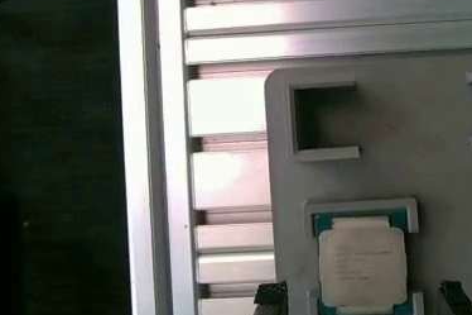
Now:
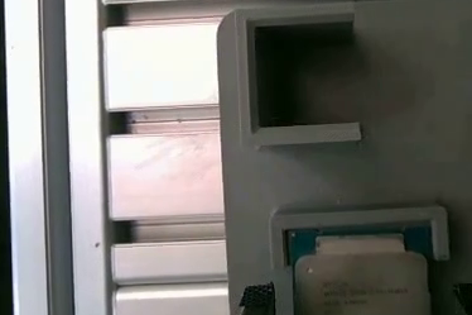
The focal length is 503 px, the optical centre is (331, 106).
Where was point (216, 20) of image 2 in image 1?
[263, 74]
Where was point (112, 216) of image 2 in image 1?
[195, 207]
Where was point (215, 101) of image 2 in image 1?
[263, 130]
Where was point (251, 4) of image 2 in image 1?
[287, 64]
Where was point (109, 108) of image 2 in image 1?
[191, 135]
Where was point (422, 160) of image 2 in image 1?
[401, 167]
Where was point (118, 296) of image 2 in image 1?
[199, 260]
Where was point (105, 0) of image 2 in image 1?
[187, 62]
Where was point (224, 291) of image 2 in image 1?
[271, 257]
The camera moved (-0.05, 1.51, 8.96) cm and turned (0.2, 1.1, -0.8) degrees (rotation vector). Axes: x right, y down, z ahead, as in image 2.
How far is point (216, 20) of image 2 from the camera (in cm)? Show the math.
Match in image 1: (263, 74)
Lens distortion: small
Without the rotation = (263, 74) rotated by (-0.2, -1.1, 0.8) degrees = (254, 75)
Shift in y = 75 − 20 = 55 px
Pixels from centre = 75 − 106 = -31 px
Depth = (focal length × move down − pixels from centre × move ahead) ÷ shift = (503 × 1.51 − (-31) × 8.96) ÷ 55 = (759.53 − (-277.76)) ÷ 55 = 1037.29 ÷ 55 = 18.9 cm
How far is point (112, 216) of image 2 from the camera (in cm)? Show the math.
Match in image 1: (195, 207)
Lens distortion: small
Without the rotation = (195, 207) rotated by (-0.2, -1.1, 0.8) degrees = (183, 207)
Shift in x = 183 − 112 = 71 px
Pixels from centre = 183 − 331 = -148 px
Depth = (focal length × move right − pixels from centre × move ahead) ÷ shift = (503 × (-0.05) − (-148) × 8.96) ÷ 71 = (-25.15 − (-1326.08)) ÷ 71 = 1300.93 ÷ 71 = 18.3 cm
